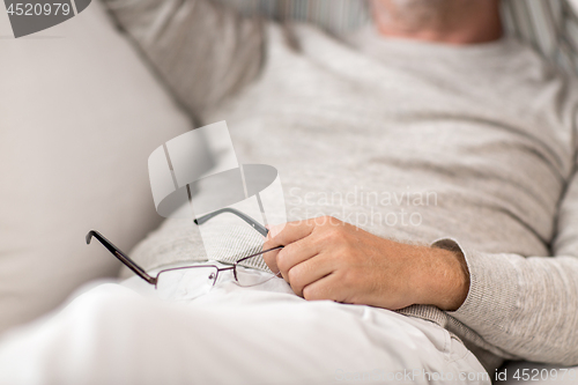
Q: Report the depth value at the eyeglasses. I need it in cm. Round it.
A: 43 cm.
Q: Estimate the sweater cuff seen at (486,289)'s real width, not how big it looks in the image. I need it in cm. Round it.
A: 9 cm.
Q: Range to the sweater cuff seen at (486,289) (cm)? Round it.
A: 44 cm.
